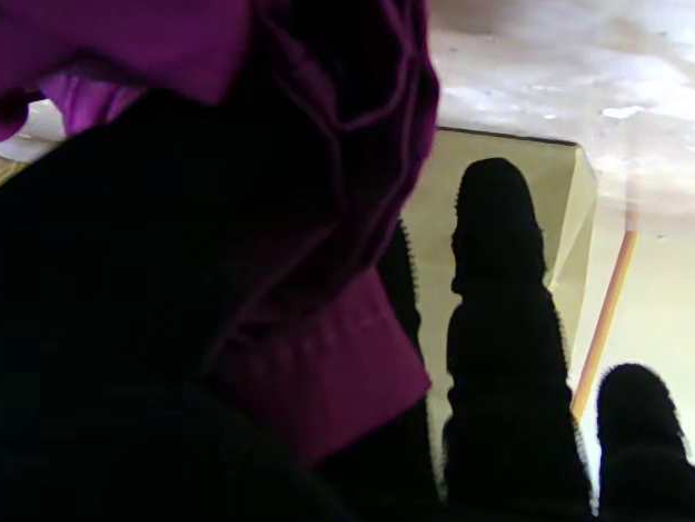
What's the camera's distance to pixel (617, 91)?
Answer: Pixel (617, 91) has a depth from the camera of 17.2 centimetres.
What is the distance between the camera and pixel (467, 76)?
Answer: Pixel (467, 76) lies at roughly 18.5 centimetres from the camera.
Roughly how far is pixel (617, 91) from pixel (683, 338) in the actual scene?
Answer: Measured in 3D, the distance from pixel (617, 91) to pixel (683, 338) is 50.3 centimetres.
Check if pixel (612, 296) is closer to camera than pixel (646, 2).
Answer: No.
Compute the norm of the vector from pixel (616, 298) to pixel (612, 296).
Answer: The direct distance between pixel (616, 298) and pixel (612, 296) works out to 0.5 centimetres.
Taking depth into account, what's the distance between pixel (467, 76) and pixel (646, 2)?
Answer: Pixel (467, 76) and pixel (646, 2) sit about 7.4 centimetres from each other.
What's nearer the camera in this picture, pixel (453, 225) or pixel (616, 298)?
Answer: Comparing pixel (453, 225) with pixel (616, 298), the nearer to the camera is pixel (453, 225).
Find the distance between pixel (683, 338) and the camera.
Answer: The estimated depth of pixel (683, 338) from the camera is 58.9 centimetres.
